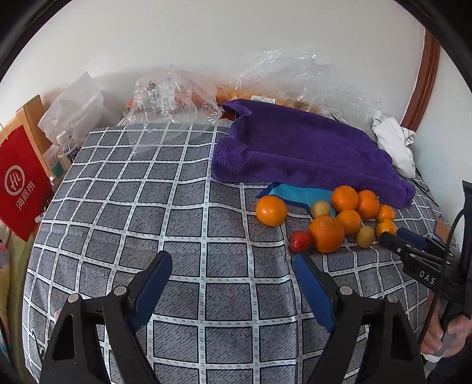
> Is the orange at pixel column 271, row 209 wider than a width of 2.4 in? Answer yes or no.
No.
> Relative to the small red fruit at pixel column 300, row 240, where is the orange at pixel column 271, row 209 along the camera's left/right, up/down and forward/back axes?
1.1 in left, 1.1 in up, 0.5 in forward.
